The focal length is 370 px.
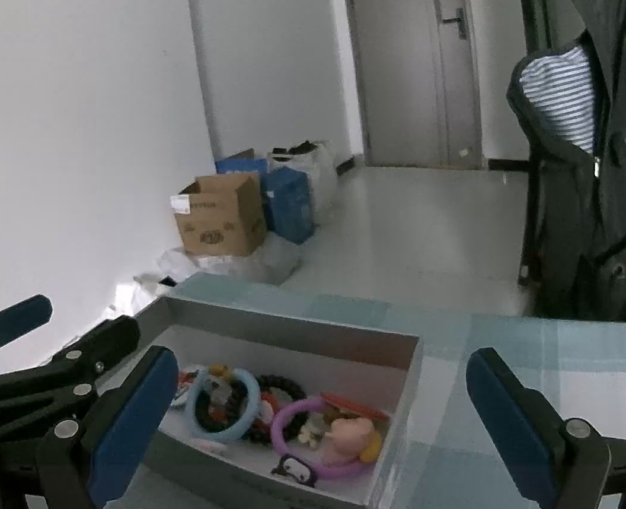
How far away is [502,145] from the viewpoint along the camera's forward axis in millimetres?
2048

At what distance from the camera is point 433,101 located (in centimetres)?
216.5

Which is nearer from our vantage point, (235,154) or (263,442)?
(263,442)

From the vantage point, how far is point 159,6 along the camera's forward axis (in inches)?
38.80

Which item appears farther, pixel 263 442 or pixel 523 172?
pixel 523 172

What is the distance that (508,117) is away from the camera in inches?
76.73

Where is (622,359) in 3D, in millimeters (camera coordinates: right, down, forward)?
(219, 77, 183)

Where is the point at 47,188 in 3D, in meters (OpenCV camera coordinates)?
(-0.740, -0.178, 0.812)

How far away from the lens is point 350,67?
2272 mm

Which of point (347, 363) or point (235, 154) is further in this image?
point (235, 154)

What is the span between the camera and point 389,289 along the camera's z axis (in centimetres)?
110.5

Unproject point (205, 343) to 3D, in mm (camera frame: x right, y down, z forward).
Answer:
(-77, 63, 248)

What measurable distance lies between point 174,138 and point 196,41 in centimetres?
42.0

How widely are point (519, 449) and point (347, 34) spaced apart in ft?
8.56

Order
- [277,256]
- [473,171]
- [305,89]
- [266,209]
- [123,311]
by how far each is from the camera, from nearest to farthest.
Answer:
1. [123,311]
2. [277,256]
3. [266,209]
4. [305,89]
5. [473,171]

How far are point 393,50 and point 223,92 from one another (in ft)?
4.47

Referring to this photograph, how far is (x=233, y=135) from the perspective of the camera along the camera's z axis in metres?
1.48

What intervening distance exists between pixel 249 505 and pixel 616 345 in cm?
26.5

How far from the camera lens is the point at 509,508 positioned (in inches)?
4.99

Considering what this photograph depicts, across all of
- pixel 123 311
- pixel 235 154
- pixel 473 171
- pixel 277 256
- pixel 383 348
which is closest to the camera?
pixel 383 348

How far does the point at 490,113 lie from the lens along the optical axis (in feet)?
6.56

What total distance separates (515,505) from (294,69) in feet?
6.66

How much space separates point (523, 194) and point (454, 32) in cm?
112.6
